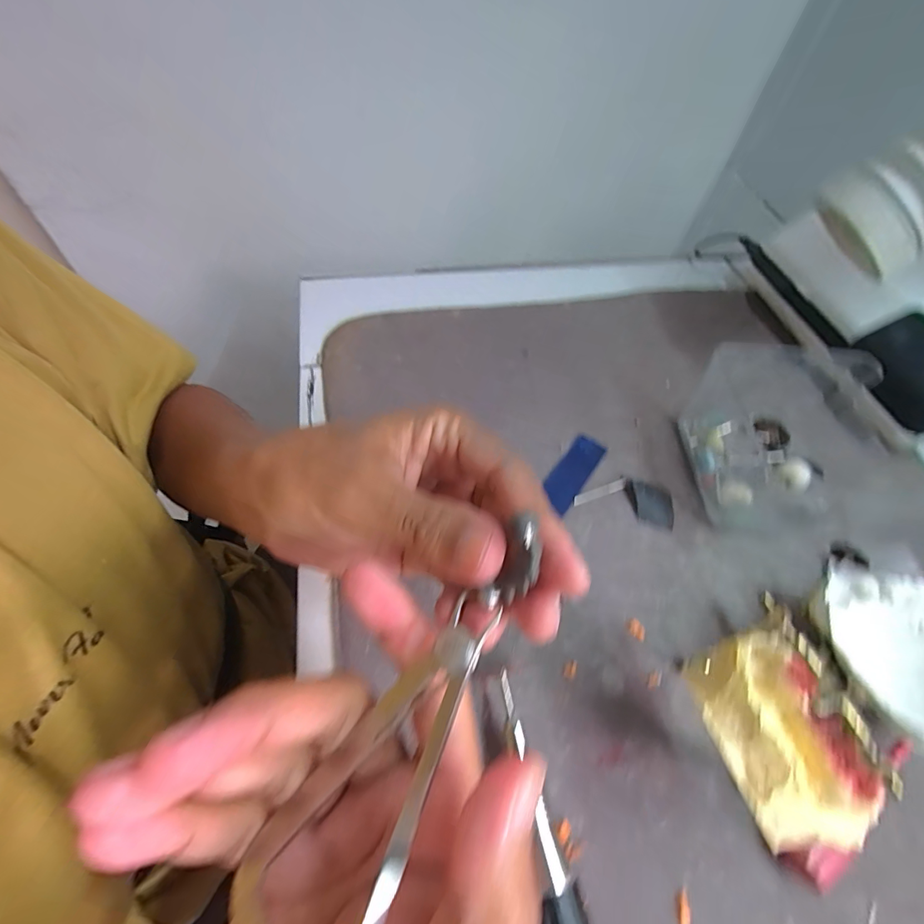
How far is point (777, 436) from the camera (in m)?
0.220
